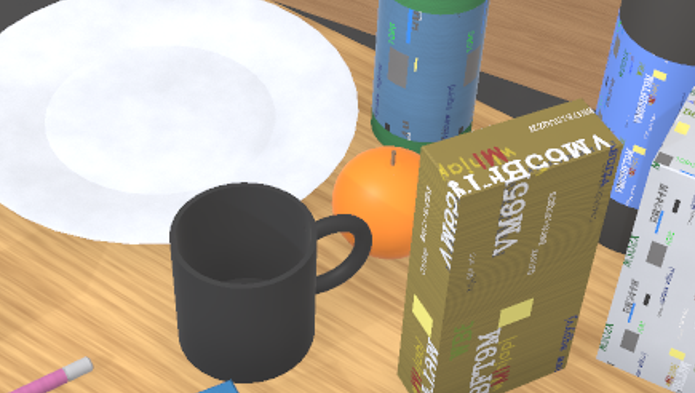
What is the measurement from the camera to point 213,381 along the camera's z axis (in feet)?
2.27

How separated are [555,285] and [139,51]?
371 millimetres

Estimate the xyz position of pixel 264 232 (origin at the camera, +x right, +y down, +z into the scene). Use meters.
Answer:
(-0.046, 0.020, 0.709)

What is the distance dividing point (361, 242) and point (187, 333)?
0.345ft

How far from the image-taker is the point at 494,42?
7.732ft

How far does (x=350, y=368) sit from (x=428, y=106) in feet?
0.59

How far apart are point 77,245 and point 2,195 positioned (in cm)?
5.2

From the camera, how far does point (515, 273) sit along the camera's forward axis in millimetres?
614

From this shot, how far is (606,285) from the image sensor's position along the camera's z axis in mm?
748

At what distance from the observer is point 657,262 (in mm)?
638

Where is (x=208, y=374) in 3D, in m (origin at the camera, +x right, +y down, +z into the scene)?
(-0.074, 0.096, 0.692)

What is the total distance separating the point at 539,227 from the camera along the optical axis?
596 millimetres

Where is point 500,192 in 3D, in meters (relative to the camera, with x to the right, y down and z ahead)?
(0.068, -0.002, 0.564)

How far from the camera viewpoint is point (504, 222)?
58.1 centimetres

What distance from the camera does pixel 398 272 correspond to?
75.0cm

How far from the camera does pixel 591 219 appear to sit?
2.010 feet
